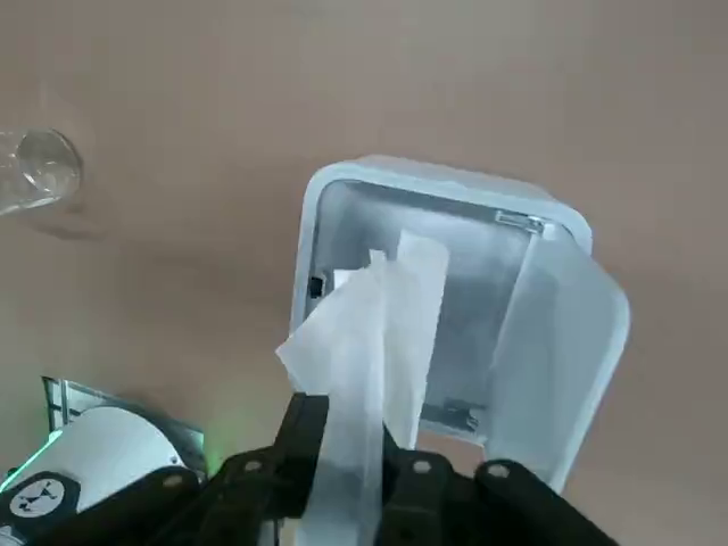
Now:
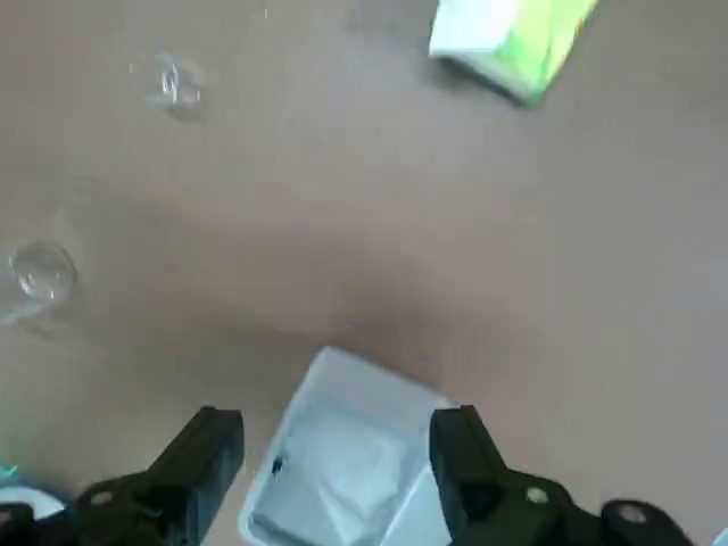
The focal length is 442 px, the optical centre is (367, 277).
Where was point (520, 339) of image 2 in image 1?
[641, 74]
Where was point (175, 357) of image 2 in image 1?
[204, 227]
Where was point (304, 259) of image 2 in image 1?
[313, 50]
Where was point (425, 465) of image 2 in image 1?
[526, 254]
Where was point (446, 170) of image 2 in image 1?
out of view
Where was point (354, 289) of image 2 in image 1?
[385, 71]
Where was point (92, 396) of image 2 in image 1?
[137, 295]
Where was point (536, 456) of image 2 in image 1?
[698, 252]
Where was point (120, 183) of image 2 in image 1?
[86, 25]
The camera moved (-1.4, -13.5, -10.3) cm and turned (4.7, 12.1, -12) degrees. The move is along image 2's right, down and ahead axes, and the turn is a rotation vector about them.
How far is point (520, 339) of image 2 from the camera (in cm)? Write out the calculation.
In image 1: (641, 74)
Lens distortion: small
Corrected for the turn = (641, 74) rotated by (-4.7, -12.1, 12) degrees = (547, 178)
Disparity in y = 178 - 339 = -161 px
Pixels from centre = 178 - 277 = -99 px
Depth = (focal length * move down - pixels from centre * move ahead) / disparity = (442 * (-13.5) - (-99) * (-10.3)) / (-161) = (-5967 - 1019.7) / (-161) = -6986.7 / (-161) = 43.4 cm
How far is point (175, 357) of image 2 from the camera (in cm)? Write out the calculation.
In image 1: (204, 227)
Lens distortion: small
Corrected for the turn = (204, 227) rotated by (-4.7, -12.1, 12) degrees = (102, 214)
Disparity in y = 214 - 357 = -143 px
Pixels from centre = 214 - 277 = -63 px
Depth = (focal length * move down - pixels from centre * move ahead) / disparity = (442 * (-13.5) - (-63) * (-10.3)) / (-143) = (-5967 - 648.9) / (-143) = -6615.9 / (-143) = 46.3 cm
